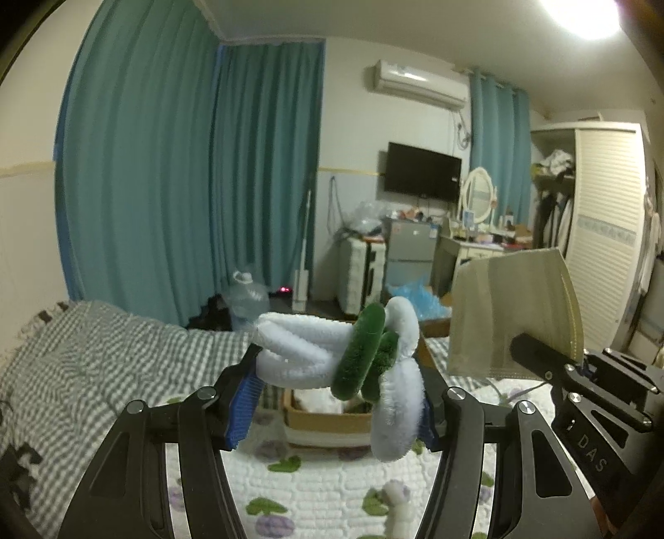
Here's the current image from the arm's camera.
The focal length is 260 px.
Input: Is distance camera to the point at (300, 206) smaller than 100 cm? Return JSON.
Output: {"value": false}
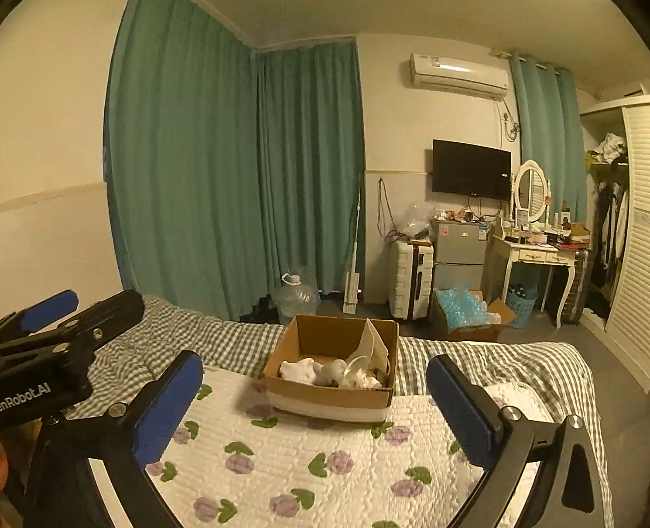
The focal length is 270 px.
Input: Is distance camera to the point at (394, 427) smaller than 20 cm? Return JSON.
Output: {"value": false}
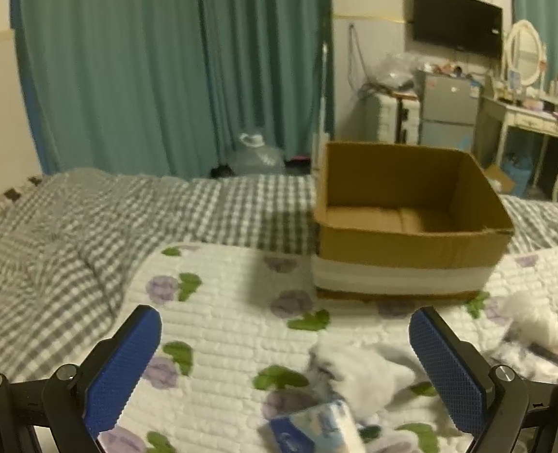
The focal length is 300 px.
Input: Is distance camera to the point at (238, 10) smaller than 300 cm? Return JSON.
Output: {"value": true}
